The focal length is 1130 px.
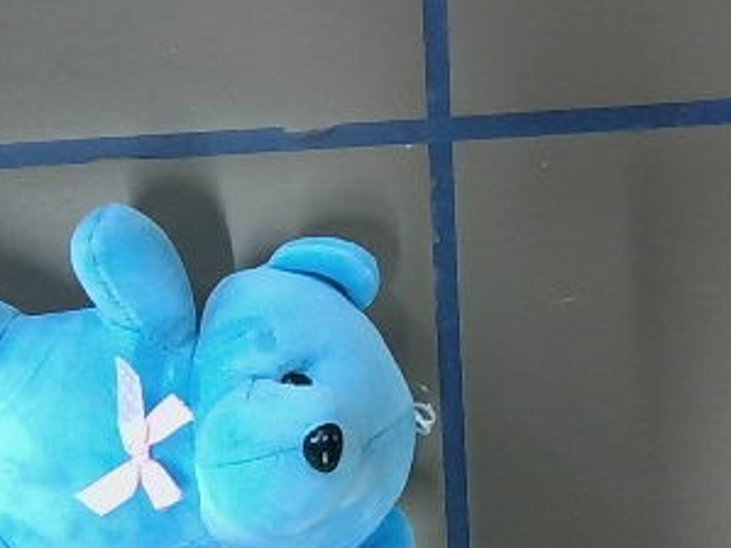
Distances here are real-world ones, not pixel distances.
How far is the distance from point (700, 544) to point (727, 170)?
0.16 meters

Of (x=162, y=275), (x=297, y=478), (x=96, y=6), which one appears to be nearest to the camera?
(x=297, y=478)

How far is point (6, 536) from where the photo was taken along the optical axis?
42.0cm

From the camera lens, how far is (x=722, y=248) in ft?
1.55

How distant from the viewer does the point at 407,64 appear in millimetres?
468

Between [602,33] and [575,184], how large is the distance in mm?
61

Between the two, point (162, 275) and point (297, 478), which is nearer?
point (297, 478)

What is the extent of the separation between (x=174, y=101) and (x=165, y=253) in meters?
0.07

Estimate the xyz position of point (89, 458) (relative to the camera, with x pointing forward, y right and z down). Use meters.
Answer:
(0.418, -0.103, 0.069)

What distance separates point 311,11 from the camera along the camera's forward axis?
1.534ft

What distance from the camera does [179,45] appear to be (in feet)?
1.54

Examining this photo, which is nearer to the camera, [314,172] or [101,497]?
[101,497]

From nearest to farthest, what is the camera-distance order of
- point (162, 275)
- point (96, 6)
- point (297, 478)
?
point (297, 478), point (162, 275), point (96, 6)

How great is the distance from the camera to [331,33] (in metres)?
0.47

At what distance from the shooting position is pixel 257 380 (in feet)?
1.33

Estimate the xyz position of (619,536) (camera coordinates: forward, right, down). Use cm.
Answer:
(47.9, 10.9, 11.3)

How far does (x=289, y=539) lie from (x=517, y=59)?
213 millimetres

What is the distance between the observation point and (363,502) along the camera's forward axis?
0.42 metres

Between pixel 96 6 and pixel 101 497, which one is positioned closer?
pixel 101 497

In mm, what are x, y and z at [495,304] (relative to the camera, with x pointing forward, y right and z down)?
(474, 54, 13)

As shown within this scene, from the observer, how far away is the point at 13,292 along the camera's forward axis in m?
0.47

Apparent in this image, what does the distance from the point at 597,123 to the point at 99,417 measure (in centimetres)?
23.1

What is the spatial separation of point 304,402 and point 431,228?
0.11 m
